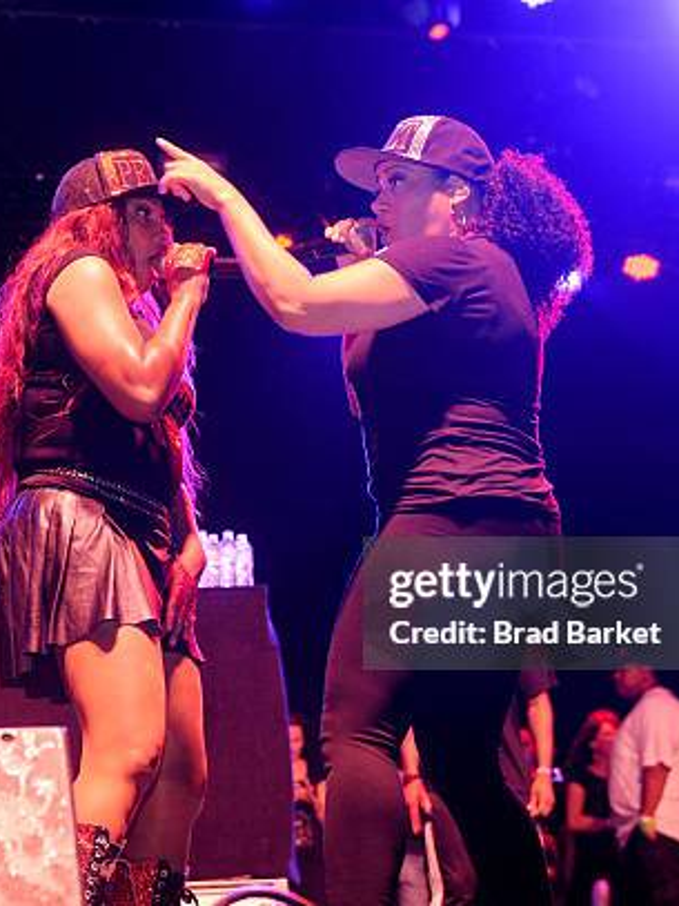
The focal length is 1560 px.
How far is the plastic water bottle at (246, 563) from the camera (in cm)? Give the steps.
Edges: (243, 533), (245, 586)
True size: about 20.2 cm
Apparent size = sqrt((245 - 243)^2 + (586 - 533)^2) = 53 px
Distance from the camera = focal length * true size / apparent size = 1560 * 20.2 / 53 = 594.6 cm
